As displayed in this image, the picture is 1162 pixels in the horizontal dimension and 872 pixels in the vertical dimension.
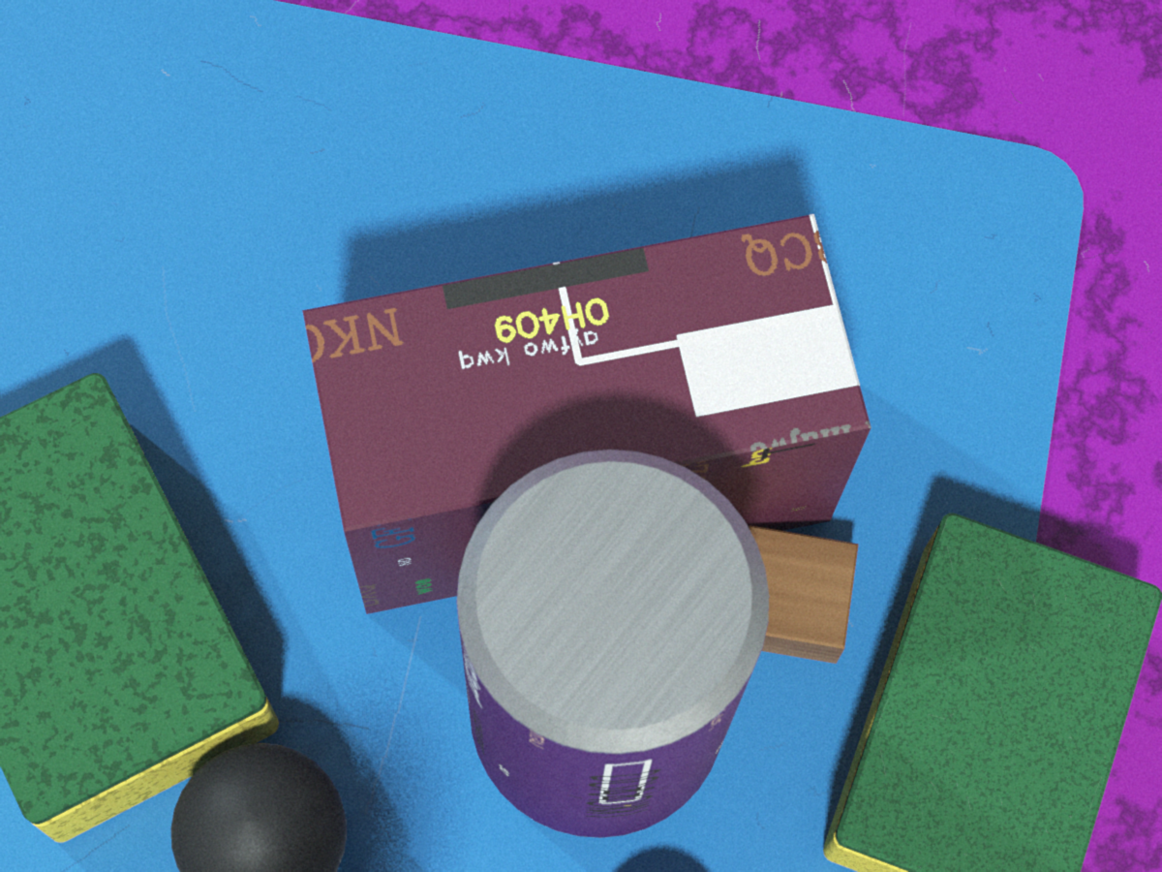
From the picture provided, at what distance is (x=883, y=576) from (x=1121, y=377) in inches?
3.53

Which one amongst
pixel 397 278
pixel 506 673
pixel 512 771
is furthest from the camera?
pixel 397 278

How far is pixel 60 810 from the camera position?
54.4 centimetres

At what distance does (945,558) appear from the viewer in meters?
0.572

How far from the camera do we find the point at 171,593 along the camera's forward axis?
560mm

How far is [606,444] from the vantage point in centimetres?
53.0

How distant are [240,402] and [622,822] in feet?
0.519

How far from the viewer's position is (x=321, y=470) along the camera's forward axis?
609mm

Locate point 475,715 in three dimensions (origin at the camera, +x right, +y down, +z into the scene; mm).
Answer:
(-24, 65, 525)

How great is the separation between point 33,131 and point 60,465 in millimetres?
119

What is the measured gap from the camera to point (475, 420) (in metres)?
0.531

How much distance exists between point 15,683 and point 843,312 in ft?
0.798

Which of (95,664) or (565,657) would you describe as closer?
(565,657)

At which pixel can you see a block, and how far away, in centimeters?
[807,593], 58.2 centimeters

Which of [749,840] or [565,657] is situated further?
[749,840]

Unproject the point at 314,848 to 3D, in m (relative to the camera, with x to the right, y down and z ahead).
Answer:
(-0.064, 0.099, 0.541)

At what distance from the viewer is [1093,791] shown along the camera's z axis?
554 millimetres

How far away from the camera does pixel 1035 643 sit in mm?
566
